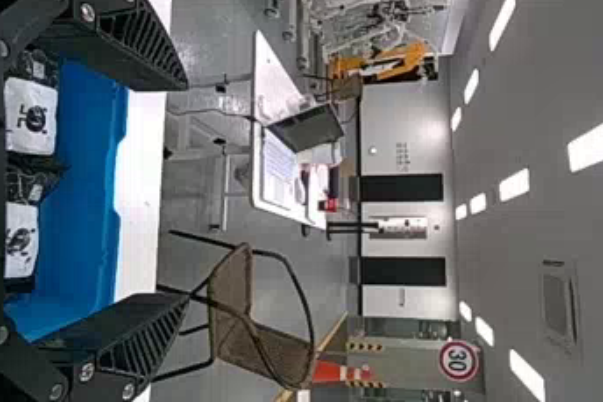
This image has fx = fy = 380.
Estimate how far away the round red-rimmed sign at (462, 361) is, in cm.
438.5
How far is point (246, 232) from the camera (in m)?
3.03
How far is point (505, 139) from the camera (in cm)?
550.2
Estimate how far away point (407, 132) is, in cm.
867.2
